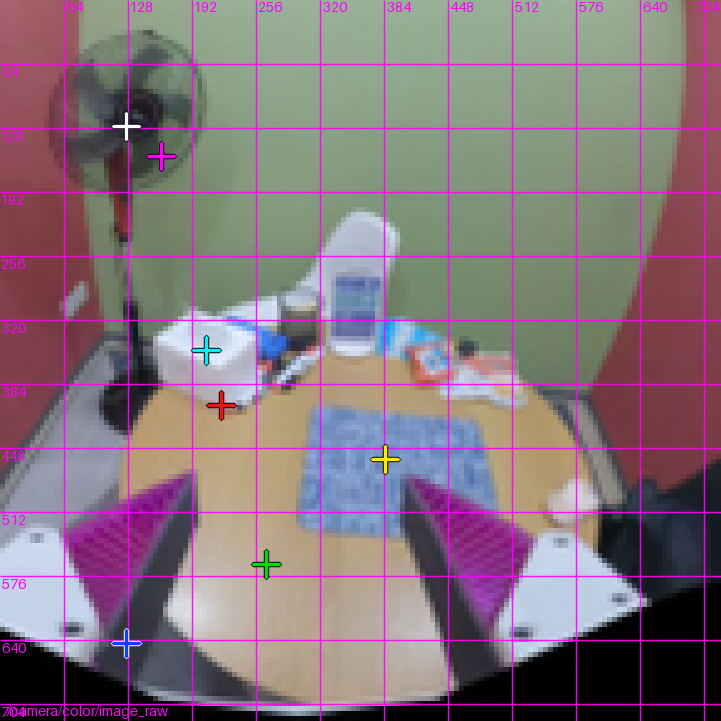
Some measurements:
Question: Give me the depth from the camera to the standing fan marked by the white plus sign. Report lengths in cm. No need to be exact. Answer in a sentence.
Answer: The distance from the camera to the standing fan marked by the white plus sign is 83 centimetres.

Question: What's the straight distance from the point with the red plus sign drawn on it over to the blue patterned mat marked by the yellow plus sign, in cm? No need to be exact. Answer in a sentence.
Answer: As the crow flies, the point with the red plus sign drawn on it to the blue patterned mat marked by the yellow plus sign is 28 centimetres.

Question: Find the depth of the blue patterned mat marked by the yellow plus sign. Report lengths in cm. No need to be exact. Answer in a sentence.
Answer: From the lens, the blue patterned mat marked by the yellow plus sign is about 68 centimetres away.

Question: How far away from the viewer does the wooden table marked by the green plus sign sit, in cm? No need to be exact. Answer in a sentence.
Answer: The distance from the camera to the wooden table marked by the green plus sign comes out to 50 centimetres.

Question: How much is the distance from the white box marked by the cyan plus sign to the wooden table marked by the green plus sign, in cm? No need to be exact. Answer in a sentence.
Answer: From the white box marked by the cyan plus sign to the wooden table marked by the green plus sign it is 36 centimetres.

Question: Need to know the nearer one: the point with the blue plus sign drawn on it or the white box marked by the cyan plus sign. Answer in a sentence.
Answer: The nearer to the camera, of the point with the blue plus sign drawn on it and the white box marked by the cyan plus sign, is the point with the blue plus sign drawn on it.

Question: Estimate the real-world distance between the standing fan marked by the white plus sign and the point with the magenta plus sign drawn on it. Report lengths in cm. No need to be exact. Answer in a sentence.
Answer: The 3D distance between the standing fan marked by the white plus sign and the point with the magenta plus sign drawn on it comes to 19 centimetres.

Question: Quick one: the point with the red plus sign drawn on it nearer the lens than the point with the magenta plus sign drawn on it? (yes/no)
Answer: yes

